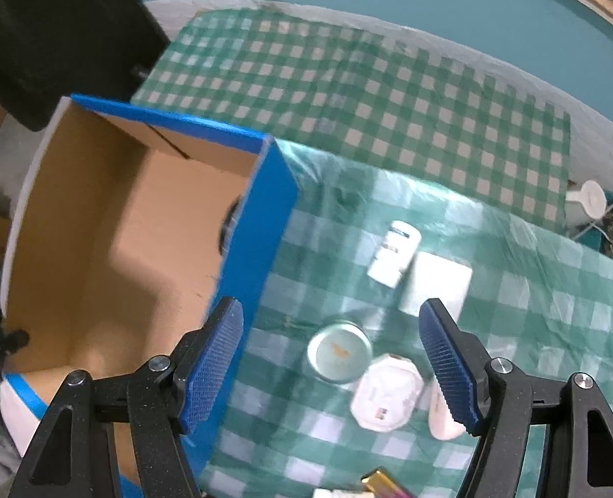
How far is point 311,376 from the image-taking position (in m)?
0.253

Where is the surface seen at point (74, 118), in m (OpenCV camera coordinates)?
(-0.224, -0.116, 0.213)

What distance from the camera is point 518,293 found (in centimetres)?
23.3

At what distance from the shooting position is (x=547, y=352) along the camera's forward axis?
0.221 metres

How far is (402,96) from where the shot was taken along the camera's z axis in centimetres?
60.2

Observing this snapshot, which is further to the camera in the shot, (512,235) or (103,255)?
(103,255)

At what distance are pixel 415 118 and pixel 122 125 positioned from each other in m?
0.572

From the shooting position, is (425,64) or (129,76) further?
(129,76)

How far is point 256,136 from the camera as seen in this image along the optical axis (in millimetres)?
165

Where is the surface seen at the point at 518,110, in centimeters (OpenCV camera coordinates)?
(50.2, -32.4, 55.3)

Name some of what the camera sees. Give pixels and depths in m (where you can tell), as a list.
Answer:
- gold-and-pink lighter (391, 491)
- white octagonal box (385, 392): 0.224 m
- white block (435, 283): 0.223 m
- round tin (340, 351): 0.193 m
- white oblong case (440, 416): 0.208 m

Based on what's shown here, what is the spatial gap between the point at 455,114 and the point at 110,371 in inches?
30.44

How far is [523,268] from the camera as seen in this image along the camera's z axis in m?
0.234

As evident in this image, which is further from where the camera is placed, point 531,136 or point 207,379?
point 531,136

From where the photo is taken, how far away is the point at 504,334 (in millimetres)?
232

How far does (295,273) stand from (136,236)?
6.83 inches

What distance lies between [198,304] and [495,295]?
270 millimetres

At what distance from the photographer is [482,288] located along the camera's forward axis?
0.787 feet
